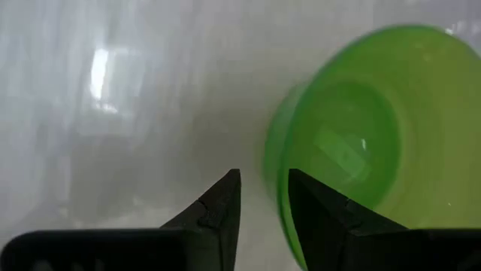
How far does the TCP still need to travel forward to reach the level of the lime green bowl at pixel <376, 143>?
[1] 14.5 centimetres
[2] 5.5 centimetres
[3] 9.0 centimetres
2
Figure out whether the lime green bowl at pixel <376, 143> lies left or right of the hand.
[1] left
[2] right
2
